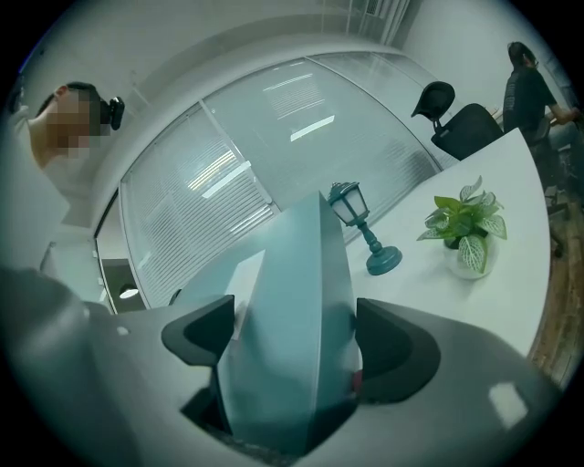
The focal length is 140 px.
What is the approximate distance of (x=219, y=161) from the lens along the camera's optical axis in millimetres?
703

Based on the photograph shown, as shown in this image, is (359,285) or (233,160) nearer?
(359,285)

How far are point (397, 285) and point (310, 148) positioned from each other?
2.394ft

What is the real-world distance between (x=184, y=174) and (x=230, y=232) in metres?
0.535

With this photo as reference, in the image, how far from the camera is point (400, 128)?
666mm

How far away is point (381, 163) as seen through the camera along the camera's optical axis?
2.124ft

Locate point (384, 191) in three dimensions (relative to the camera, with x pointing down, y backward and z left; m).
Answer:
(-0.207, -0.633, -0.477)

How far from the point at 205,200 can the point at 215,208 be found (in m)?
0.091

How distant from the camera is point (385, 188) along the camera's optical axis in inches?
24.97

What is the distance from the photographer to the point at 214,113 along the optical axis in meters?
0.746

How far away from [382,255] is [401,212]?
0.362 m

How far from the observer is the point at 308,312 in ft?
0.195

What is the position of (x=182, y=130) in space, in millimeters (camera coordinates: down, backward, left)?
(-791, -767, 885)

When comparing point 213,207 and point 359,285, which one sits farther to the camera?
point 213,207

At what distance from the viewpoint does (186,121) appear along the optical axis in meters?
0.776

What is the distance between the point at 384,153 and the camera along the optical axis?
0.653 meters

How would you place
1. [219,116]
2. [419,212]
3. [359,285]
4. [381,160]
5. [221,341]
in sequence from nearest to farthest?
[221,341] < [359,285] < [419,212] < [381,160] < [219,116]

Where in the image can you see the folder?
[306,273]
